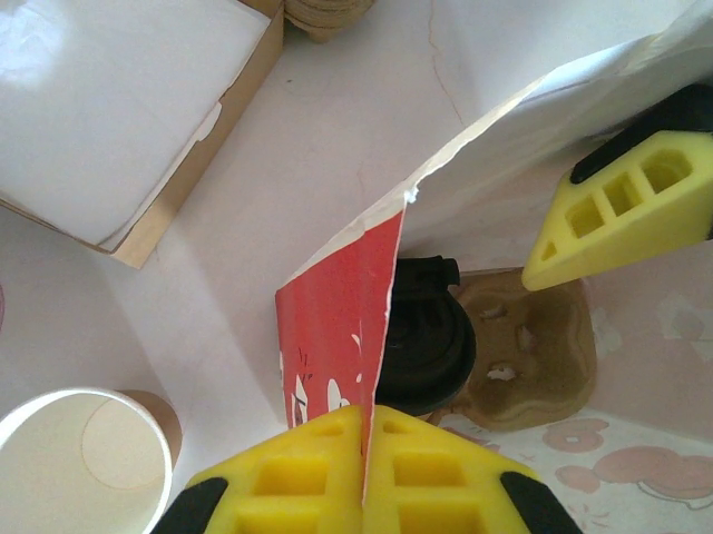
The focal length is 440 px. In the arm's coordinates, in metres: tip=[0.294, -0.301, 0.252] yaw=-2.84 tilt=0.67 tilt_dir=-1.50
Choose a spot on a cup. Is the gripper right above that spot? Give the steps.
Cup: pixel (87, 453)
Going straight down, the gripper lands at: (308, 377)
Error right in the image: about -0.145 m
Error up in the image: about -0.047 m
Image right, in the arm's axes = (cos(yaw), sin(yaw)) = (cos(-2.84), sin(-2.84)) = (-0.955, -0.297)
Image up, in the arm's axes = (-sin(yaw), cos(yaw)) = (0.297, -0.955)
Move = error right * image right + error up * image up = -0.145 * (-0.955, -0.297) + (-0.047) * (0.297, -0.955) = (0.125, 0.088) m
Goal = tip + move = (0.294, -0.301) + (0.125, 0.088) = (0.419, -0.213) m
Distance to move = sqrt(0.125^2 + 0.088^2) = 0.153 m
Lined up (within 0.02 m)? 0.153 >= 0.02, so no
